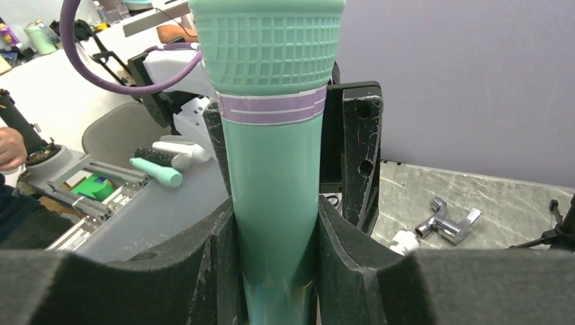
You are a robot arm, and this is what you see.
The surface at (205, 199) vs the surface at (136, 131): is the first one nearer the camera? Format: JSON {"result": true}
I'm trying to tell which is farther from the camera, the surface at (419, 127) or the surface at (561, 21). Format: JSON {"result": "surface at (419, 127)"}
Does the surface at (7, 41) lie farther from the camera than the surface at (450, 149)? Format: JSON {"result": true}
Using depth, how far is the surface at (561, 21) from the surface at (450, 149) in metres? Format: JSON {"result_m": 0.263}
I need the actual distance from the surface at (419, 127) to the surface at (472, 192), not the on-screen one. Answer in metres. Format: JSON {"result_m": 0.159}
Quick one: depth of the surface at (472, 192) in metres? Format: JSON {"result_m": 0.540}
